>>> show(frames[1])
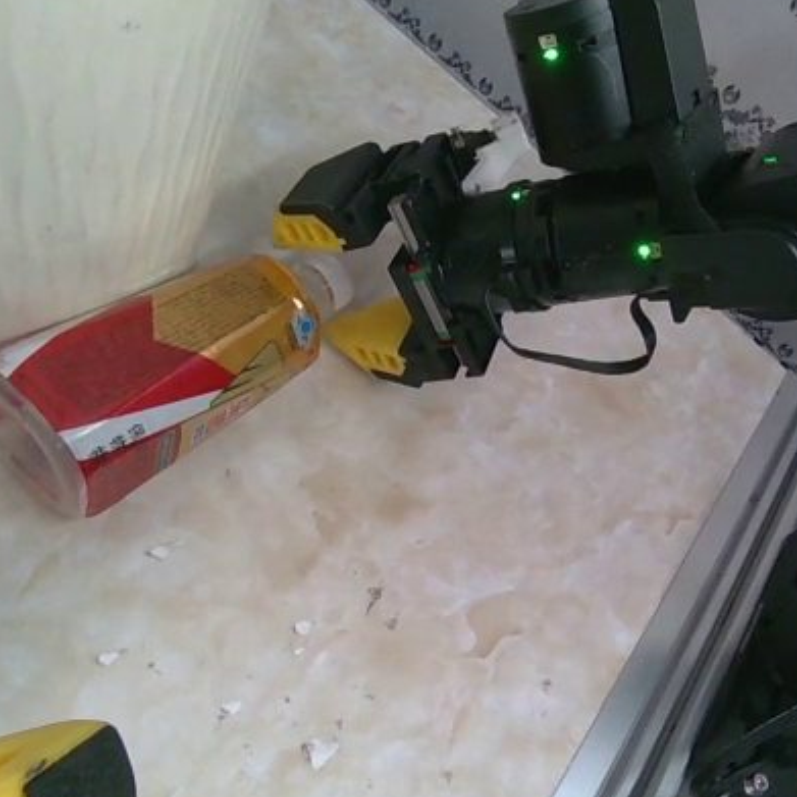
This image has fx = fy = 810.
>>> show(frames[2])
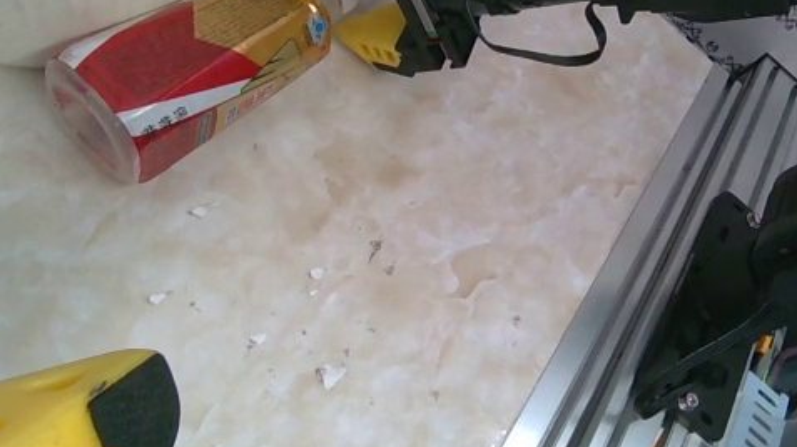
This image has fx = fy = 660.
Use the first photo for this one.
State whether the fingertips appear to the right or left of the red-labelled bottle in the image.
right
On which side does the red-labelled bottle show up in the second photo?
left
